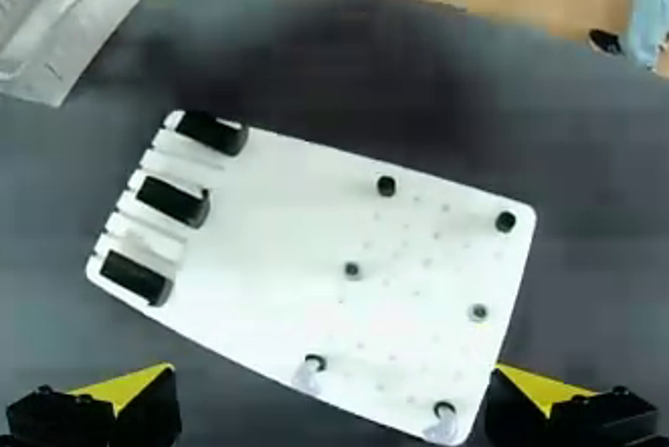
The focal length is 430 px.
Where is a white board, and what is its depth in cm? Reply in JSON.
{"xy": [407, 330], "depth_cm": 24.9}
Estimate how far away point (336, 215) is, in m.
0.281
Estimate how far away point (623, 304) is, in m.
0.237
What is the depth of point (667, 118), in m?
0.278
